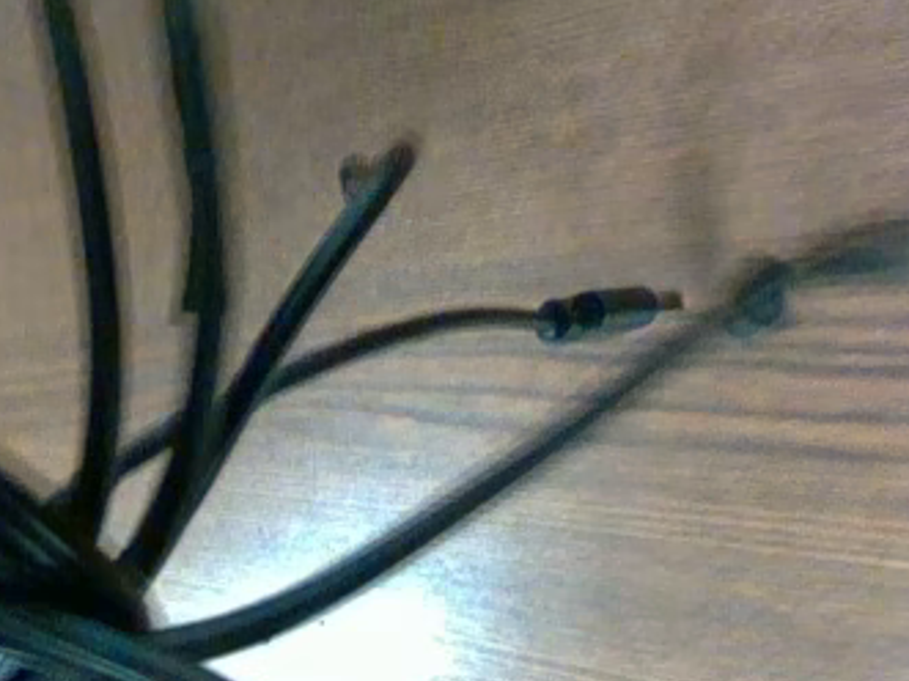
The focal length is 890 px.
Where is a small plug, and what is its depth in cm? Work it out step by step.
Position in the image: (611, 311)
Endpoints: (535, 325), (678, 298)
Apparent span = sqrt((678 - 535)**2 + (325 - 298)**2) = 146 px
True span ~ 3.7 cm
Depth = focal length * true span / apparent span = 890 * 3.7 / 146 = 22.6 cm
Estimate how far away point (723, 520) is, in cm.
22.3
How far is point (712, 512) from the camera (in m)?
0.22
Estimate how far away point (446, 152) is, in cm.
24.7
